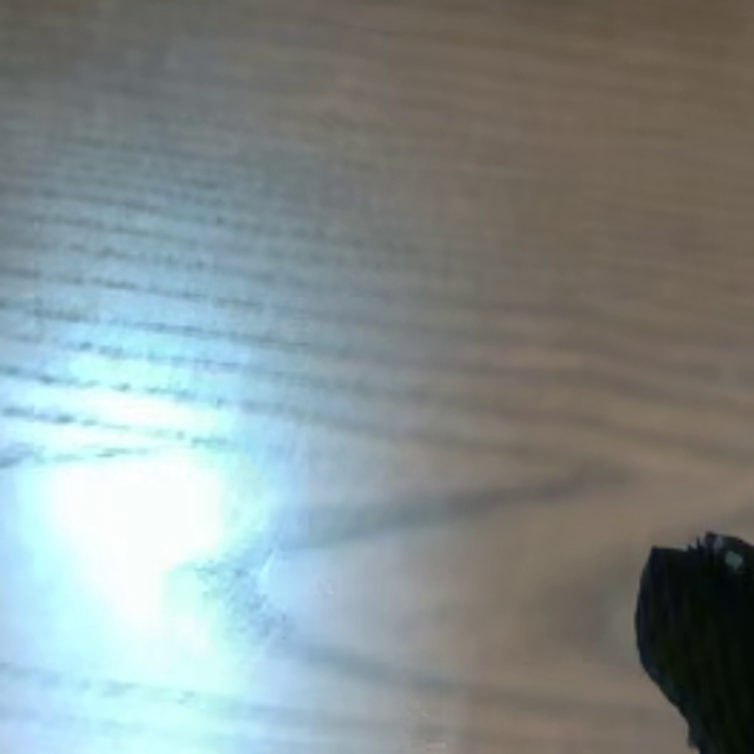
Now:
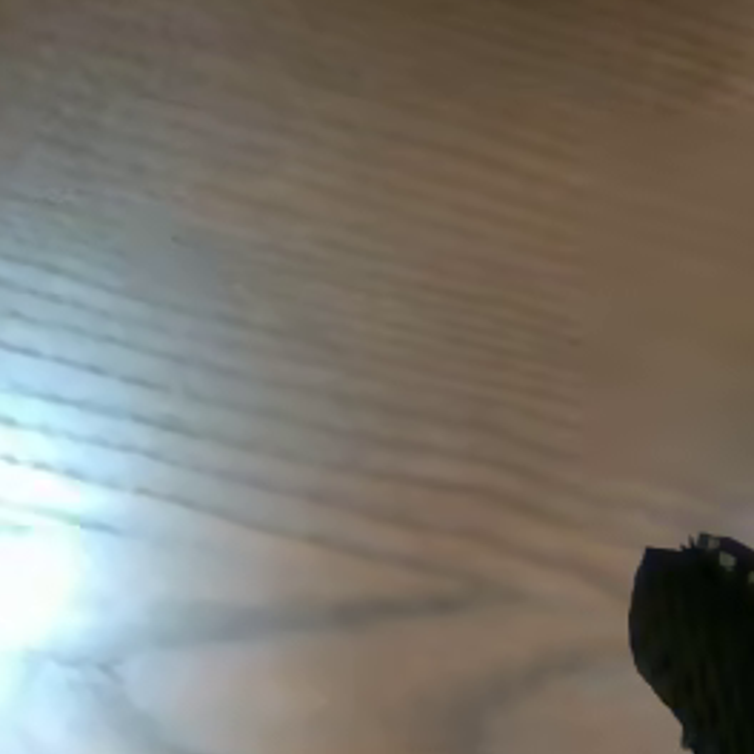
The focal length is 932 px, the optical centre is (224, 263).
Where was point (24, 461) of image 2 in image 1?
[137, 388]
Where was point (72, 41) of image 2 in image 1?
out of view
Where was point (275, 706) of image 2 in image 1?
[402, 601]
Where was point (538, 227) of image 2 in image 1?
[600, 106]
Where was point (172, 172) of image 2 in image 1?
[235, 101]
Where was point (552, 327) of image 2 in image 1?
[629, 204]
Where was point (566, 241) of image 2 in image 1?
[632, 116]
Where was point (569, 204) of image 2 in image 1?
[629, 79]
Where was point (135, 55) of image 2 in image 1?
out of view
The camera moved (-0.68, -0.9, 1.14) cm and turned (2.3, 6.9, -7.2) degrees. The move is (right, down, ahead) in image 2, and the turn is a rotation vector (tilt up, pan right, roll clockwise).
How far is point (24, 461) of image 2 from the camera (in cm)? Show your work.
Same point in image 1: (137, 388)
Lens distortion: small
Corrected for the turn = (137, 388) rotated by (-2.3, -6.9, 7.2) degrees = (3, 410)
Parallax in y = 410 − 461 = -51 px
Pixels from centre = 410 − 263 = 147 px
Depth = (focal length × move down − pixels from centre × move ahead) ÷ parallax = (932 × (-0.9) − 147 × 1.14) ÷ (-51) = (-838.8 − 167.58) ÷ (-51) = -1006.38 ÷ (-51) = 19.7 cm
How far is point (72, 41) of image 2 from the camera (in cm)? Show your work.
Same point in image 1: out of view, so can't triangulate
Depth ≈ 16.6 cm
